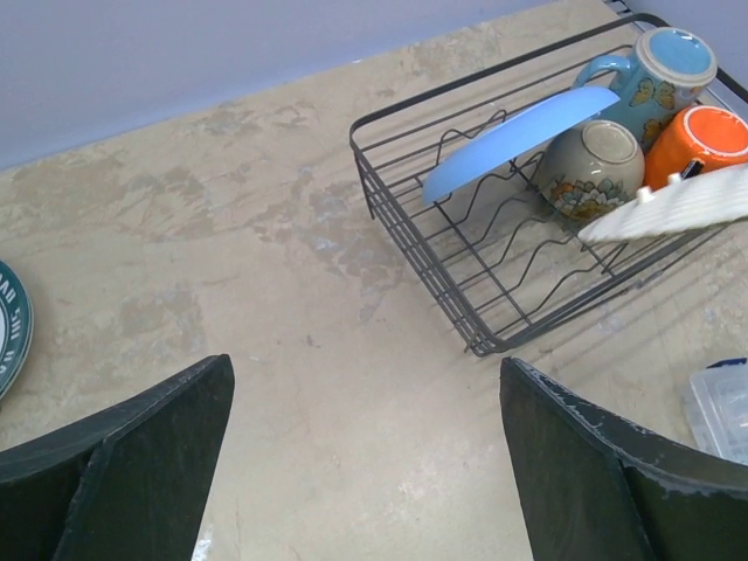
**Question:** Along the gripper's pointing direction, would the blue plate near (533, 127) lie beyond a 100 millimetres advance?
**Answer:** yep

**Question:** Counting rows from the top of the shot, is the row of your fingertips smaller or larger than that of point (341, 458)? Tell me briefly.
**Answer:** The row number is smaller for the fingertips.

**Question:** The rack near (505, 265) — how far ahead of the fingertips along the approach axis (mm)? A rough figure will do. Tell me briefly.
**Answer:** Approximately 289 millimetres.

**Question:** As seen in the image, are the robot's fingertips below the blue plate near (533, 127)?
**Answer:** Yep.

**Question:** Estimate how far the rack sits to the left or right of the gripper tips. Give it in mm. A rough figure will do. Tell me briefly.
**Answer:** About 129 millimetres right, I think.

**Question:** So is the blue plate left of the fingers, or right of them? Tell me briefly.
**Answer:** Hmm, right.

